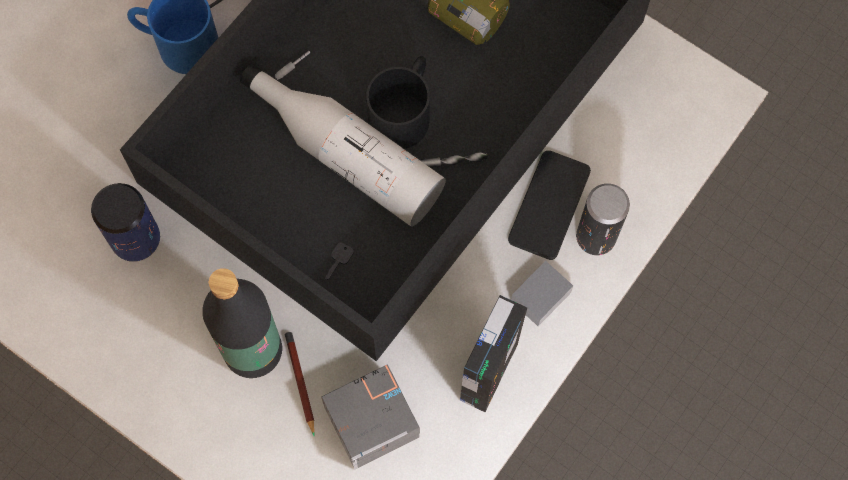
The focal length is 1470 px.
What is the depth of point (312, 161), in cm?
194.6
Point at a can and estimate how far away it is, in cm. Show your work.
Position in the image: (125, 222)
Opposite edges: (102, 234), (149, 210)
Apparent span = sqrt((149 - 102)^2 + (234 - 210)^2) = 53 px
True span ≈ 6.4 cm
Distance = focal length * true span / apparent span = 1470 * 6.4 / 53 = 177.5 cm
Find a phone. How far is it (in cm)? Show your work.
Position in the image: (549, 205)
Opposite edges: (530, 252), (568, 157)
Apparent span = sqrt((568 - 530)^2 + (252 - 157)^2) = 102 px
True span ≈ 14.2 cm
Distance = focal length * true span / apparent span = 1470 * 14.2 / 102 = 204.6 cm
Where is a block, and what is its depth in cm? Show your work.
Position in the image: (542, 293)
Opposite edges: (528, 279), (556, 307)
Apparent span = sqrt((556 - 528)^2 + (307 - 279)^2) = 40 px
True span ≈ 5.2 cm
Distance = focal length * true span / apparent span = 1470 * 5.2 / 40 = 191.1 cm
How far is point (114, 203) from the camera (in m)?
1.800
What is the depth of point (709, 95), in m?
1.981
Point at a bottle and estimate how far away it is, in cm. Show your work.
Position in the image: (352, 148)
Opposite edges: (244, 71), (432, 205)
Apparent span = sqrt((432 - 244)^2 + (205 - 71)^2) = 231 px
True span ≈ 30.6 cm
Distance = focal length * true span / apparent span = 1470 * 30.6 / 231 = 194.7 cm
